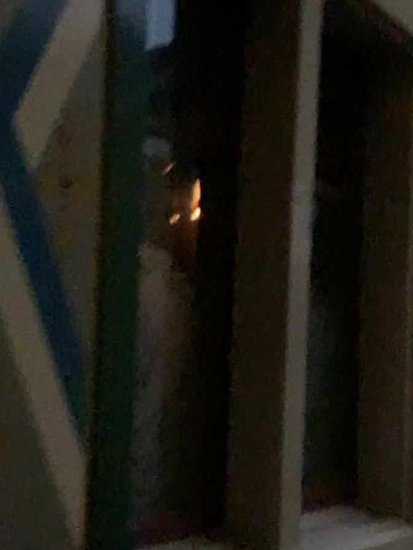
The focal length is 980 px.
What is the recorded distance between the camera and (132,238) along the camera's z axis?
178cm

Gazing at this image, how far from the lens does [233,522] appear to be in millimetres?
2440

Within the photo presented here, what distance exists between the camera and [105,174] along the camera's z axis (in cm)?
171

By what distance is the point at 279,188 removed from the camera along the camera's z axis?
250cm

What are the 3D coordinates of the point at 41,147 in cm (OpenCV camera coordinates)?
(-26, -20, 157)

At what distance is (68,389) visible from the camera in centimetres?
162

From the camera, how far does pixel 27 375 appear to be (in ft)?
5.01

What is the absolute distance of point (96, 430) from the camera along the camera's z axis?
1684 millimetres

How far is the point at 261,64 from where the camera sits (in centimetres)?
256

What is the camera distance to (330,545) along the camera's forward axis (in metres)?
2.63
